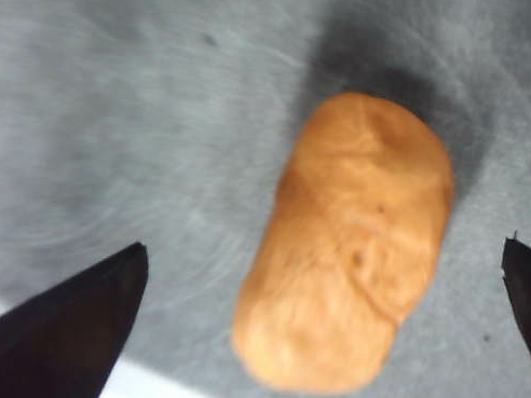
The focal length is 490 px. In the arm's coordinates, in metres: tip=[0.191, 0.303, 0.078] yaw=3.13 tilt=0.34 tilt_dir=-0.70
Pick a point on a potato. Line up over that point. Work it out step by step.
Potato: pixel (343, 266)
Spot straight below the gripper: (334, 249)
Offset right in the image ≈ 0.003 m
Offset up in the image ≈ -0.004 m
Image right, in the arm's axes = (cos(yaw), sin(yaw)) = (cos(3.13), sin(3.13)) = (-1.000, 0.012)
Image up, in the arm's axes = (-sin(yaw), cos(yaw)) = (-0.012, -1.000)
Move = offset right · image right + offset up · image up = 0.003 · (-1.000, 0.012) + (-0.004) · (-0.012, -1.000) = (-0.003, 0.004) m
New position = tip + move = (0.191, 0.303) + (-0.003, 0.004) = (0.188, 0.307) m
Length of the move = √((-0.003)² + 0.004²) = 0.005 m
Lined up already (within 0.02 m)? 0.005 < 0.02, so yes
